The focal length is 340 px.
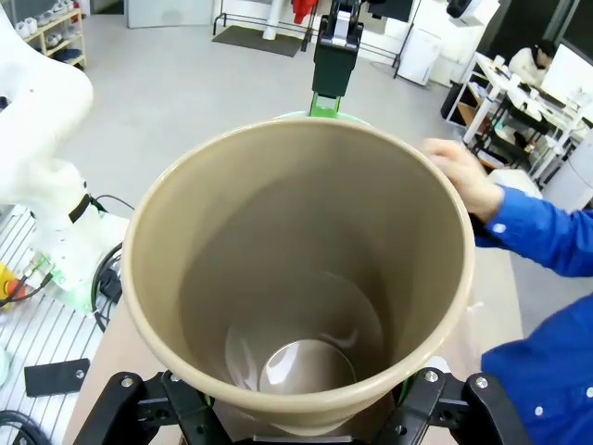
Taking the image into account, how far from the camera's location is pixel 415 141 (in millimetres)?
2491

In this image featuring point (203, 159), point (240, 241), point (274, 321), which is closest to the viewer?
point (203, 159)

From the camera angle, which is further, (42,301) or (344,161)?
(42,301)

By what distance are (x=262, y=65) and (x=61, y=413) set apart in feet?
9.94

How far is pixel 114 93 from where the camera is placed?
2224 millimetres

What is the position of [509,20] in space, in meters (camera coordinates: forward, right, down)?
(2.466, 2.122, -2.129)

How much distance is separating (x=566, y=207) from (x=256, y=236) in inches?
115.42

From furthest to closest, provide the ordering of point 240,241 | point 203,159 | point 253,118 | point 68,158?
point 253,118 → point 68,158 → point 240,241 → point 203,159

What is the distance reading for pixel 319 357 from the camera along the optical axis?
0.548 ft

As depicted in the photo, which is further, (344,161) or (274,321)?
(274,321)

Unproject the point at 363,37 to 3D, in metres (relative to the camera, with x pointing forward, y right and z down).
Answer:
(3.199, 0.685, -2.092)

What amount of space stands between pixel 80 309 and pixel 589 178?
298.4 centimetres

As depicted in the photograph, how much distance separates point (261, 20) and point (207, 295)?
12.884 feet

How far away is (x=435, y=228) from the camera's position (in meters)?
0.10

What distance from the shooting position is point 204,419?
0.263 ft

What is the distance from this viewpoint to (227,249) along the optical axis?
131 millimetres

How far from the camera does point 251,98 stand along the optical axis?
2.43 m

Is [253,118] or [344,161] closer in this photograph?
[344,161]

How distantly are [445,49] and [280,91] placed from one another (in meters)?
1.91

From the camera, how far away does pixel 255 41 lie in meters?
3.17

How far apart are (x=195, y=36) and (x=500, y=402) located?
12.675ft

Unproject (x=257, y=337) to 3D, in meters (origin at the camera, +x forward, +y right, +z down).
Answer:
(0.159, -0.021, 0.053)

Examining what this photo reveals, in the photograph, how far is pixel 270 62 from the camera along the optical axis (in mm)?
2899
